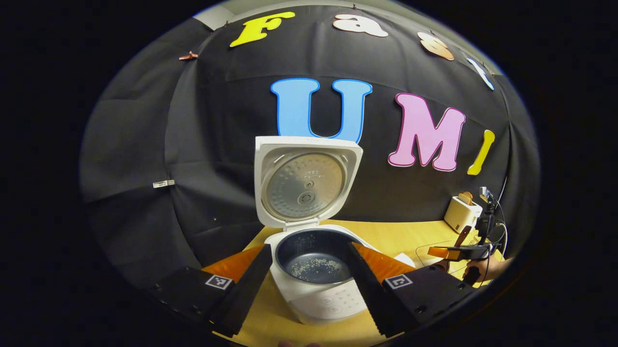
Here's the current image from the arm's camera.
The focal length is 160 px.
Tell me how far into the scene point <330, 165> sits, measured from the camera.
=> 33.3 cm
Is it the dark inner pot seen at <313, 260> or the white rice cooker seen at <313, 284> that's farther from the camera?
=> The dark inner pot
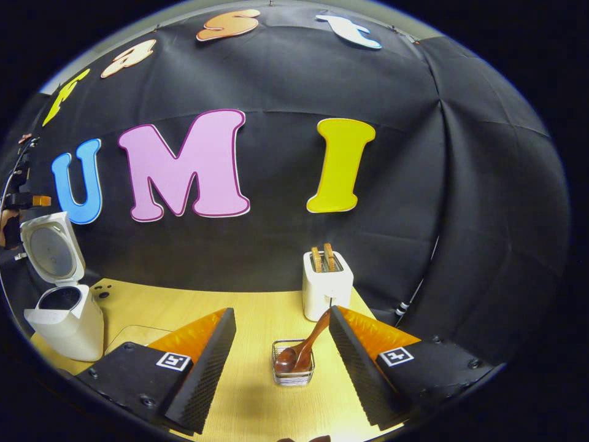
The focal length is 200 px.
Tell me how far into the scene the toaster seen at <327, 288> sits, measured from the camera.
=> 45.3 cm
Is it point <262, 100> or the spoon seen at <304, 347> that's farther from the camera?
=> Point <262, 100>
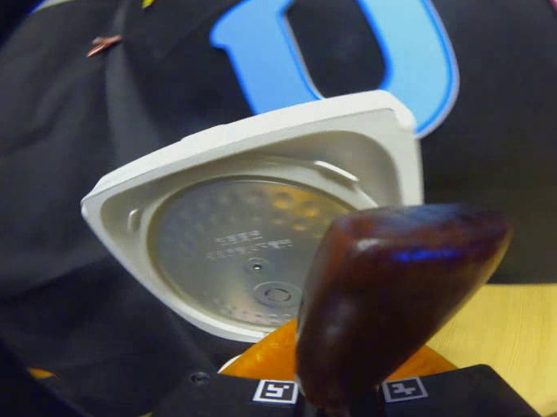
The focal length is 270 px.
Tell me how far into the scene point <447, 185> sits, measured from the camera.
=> 25.6 cm
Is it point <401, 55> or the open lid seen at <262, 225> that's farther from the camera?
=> Point <401, 55>
